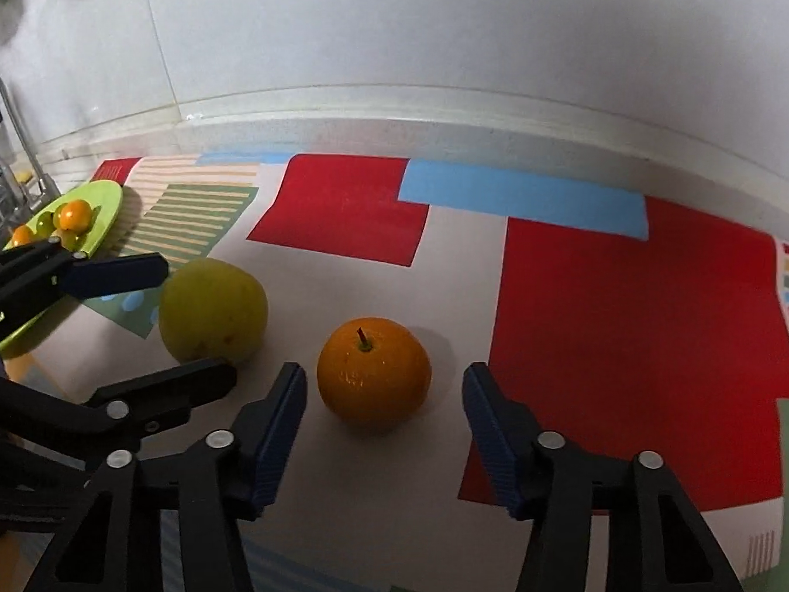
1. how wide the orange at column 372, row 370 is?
3.9 centimeters
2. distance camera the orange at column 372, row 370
11.2 centimeters
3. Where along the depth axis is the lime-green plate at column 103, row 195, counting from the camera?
26.4 centimeters
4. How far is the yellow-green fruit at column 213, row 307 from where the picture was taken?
12.6 centimeters
